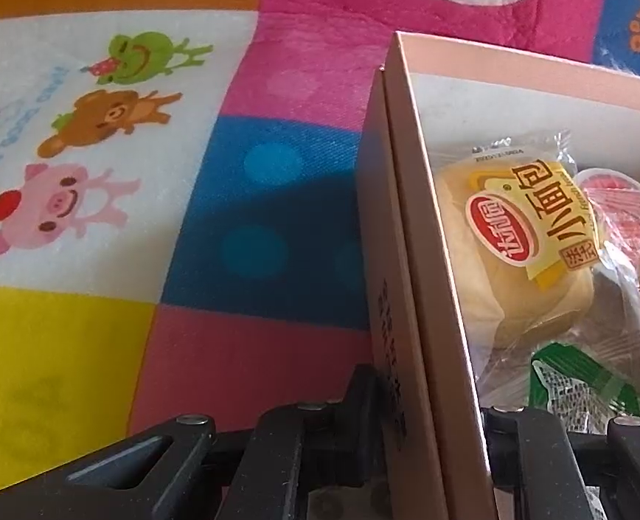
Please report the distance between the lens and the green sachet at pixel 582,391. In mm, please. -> Somewhere near 138 millimeters.
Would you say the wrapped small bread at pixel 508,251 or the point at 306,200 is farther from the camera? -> I'd go with the point at 306,200.
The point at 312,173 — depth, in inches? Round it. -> Roughly 9 inches from the viewpoint.
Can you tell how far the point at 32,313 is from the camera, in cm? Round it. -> Depth: 18 centimeters.
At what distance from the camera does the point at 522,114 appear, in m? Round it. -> About 0.19 meters from the camera.
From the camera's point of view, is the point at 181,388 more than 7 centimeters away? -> yes
